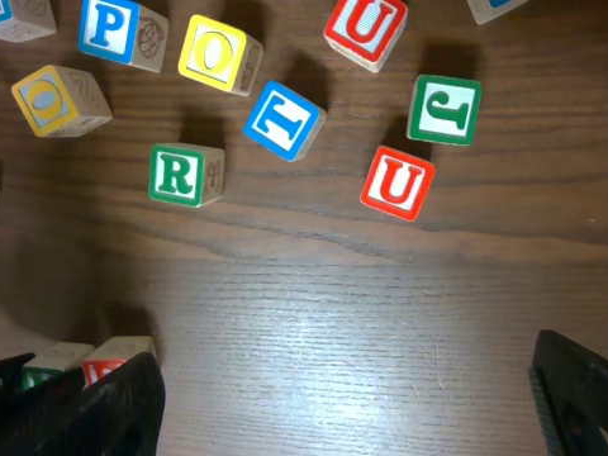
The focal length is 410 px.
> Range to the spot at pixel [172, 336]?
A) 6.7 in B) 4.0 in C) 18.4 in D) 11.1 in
D)
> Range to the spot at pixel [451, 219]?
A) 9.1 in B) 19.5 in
A)
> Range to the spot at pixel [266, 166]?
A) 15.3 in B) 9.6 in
B)
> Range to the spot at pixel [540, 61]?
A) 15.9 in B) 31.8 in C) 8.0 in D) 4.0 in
C)
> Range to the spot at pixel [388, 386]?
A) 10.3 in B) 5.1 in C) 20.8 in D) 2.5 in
A)
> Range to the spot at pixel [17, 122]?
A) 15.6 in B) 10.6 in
B)
